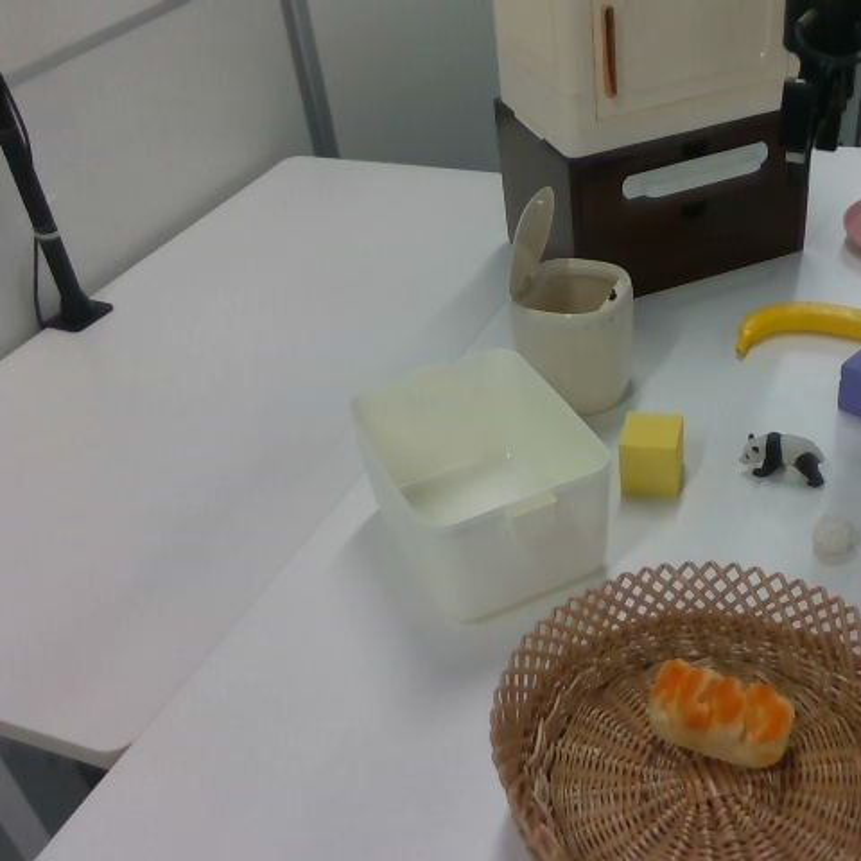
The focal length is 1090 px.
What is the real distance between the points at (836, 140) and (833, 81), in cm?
10.1
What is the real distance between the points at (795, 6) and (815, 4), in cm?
2.0
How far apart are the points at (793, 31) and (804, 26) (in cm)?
1.3
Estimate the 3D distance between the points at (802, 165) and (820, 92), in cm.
6.5
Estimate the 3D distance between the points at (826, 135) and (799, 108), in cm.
12.4
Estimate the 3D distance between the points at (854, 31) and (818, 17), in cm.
3.5
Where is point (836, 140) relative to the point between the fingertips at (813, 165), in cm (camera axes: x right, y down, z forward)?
2.7, -3.0, 2.0
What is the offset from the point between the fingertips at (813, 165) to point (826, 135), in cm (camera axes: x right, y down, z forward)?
1.7, -3.6, 2.2
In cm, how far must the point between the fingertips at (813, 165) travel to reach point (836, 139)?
4.6
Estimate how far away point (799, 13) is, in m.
0.95
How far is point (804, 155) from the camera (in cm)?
99.8
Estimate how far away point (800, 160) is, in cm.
100.0
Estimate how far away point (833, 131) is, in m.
1.07
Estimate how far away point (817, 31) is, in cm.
94.8
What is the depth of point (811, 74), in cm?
97.1
